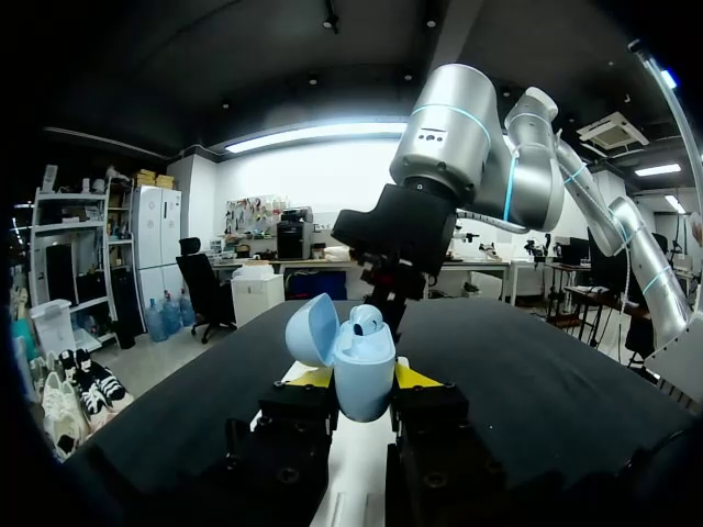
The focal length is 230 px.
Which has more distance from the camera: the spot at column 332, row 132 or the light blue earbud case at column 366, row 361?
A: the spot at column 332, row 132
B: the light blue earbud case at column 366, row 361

A: the spot at column 332, row 132

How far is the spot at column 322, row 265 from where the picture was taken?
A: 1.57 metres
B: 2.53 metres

B: 2.53 metres

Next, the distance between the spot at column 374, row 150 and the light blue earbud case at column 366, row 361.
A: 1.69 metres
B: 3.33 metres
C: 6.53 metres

B: 3.33 metres

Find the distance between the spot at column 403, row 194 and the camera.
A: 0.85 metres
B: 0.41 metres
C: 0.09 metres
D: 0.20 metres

D: 0.20 metres

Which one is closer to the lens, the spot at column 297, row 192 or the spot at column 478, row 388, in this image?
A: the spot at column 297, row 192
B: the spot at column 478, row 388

B: the spot at column 478, row 388

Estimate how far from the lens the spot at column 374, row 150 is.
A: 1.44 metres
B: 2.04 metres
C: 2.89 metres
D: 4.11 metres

C: 2.89 metres

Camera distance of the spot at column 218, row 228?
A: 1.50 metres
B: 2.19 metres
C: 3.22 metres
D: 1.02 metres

C: 3.22 metres

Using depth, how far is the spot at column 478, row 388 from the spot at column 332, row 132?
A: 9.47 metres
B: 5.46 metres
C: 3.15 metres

C: 3.15 metres

